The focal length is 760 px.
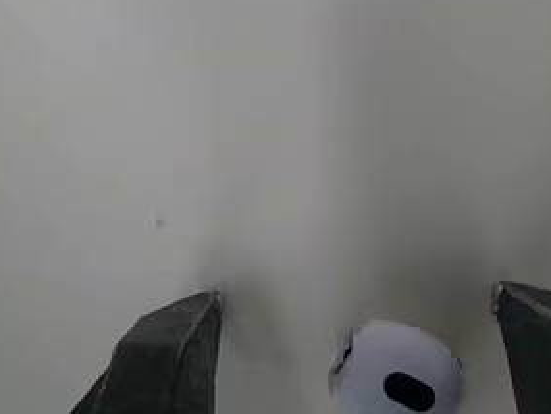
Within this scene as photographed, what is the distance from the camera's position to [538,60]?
0.095 meters

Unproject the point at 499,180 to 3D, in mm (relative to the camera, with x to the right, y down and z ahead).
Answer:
(30, -3, 98)

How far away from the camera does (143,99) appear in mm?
99

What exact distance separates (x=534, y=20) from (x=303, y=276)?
4.5 cm

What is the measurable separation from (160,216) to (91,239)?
0.010 metres

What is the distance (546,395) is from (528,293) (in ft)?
0.046

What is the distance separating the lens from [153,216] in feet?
0.338

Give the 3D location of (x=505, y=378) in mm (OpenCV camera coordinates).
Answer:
(32, 24, 101)

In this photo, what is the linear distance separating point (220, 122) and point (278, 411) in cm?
4.2

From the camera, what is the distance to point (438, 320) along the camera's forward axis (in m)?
0.103

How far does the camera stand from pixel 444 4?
9.4 centimetres

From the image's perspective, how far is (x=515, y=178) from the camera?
0.322ft

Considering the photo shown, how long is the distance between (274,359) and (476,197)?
0.036 m

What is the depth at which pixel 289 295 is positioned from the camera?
0.341 ft

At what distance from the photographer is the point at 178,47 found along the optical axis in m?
0.097

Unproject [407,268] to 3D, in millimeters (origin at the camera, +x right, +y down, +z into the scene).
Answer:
(18, 9, 102)

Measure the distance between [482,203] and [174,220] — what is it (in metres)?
0.042

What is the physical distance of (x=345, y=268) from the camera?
102 millimetres
